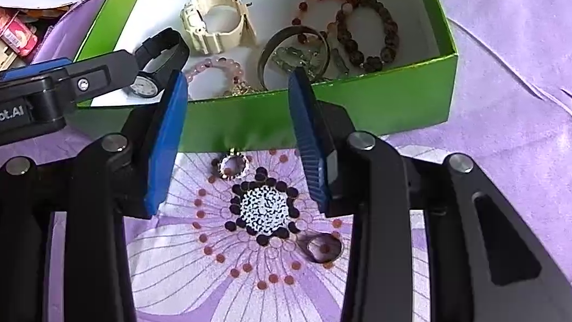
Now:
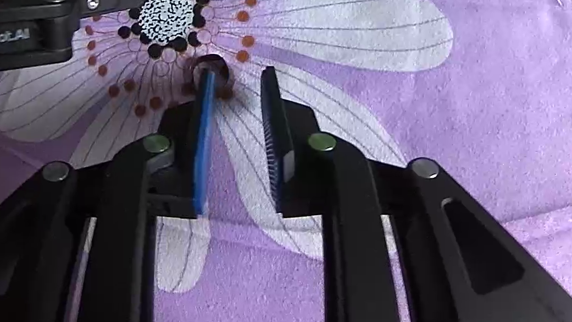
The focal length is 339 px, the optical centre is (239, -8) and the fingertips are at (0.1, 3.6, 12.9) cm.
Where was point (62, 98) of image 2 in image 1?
[189, 280]
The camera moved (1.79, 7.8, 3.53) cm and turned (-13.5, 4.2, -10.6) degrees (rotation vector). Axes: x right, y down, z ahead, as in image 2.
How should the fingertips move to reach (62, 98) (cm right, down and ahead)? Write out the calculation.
Match in image 1: (189, 280)
Lens distortion: too large to triangulate
Depth by eye ~ 15.4 cm
Right of the camera ~ -9.3 cm
Down from the camera ~ 5.6 cm
From the fingertips = (right, down, depth) - fingertips = (-9.3, 5.6, 15.4) - (0.1, 3.6, 12.9) = (-9.4, 2.0, 2.5) cm
Is that point where the fingertips would close? no
